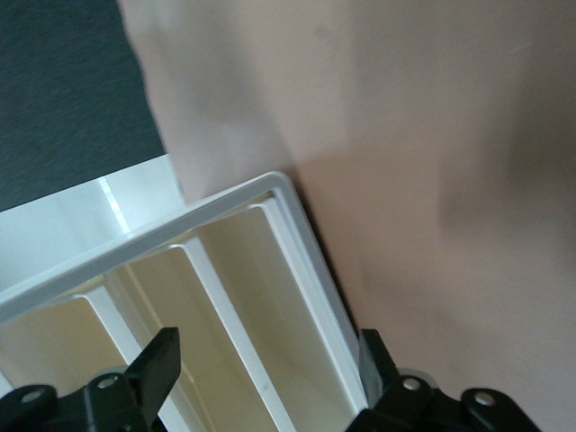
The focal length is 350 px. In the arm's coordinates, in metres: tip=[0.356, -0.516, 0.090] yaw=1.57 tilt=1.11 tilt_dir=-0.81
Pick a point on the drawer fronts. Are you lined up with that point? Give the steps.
Drawer fronts: at (226, 297)
Spot straight below the gripper: (409, 258)
Error right in the picture ~ -0.081 m
Error up in the picture ~ -0.060 m
Picture right, in the arm's axes = (cos(yaw), sin(yaw)) = (cos(1.57), sin(1.57)) = (0.001, 1.000)
Picture up, in the arm's axes = (-sin(yaw), cos(yaw)) = (-1.000, 0.001)
Move = error right * picture right + error up * picture up = -0.081 * (0.001, 1.000) + (-0.060) * (-1.000, 0.001) = (0.060, -0.081) m
Target = tip + move = (0.356, -0.516) + (0.060, -0.081) = (0.416, -0.597) m
Length of the move = sqrt(0.060**2 + (-0.081)**2) = 0.101 m
Lined up (within 0.02 m)? 0.101 >= 0.02, so no
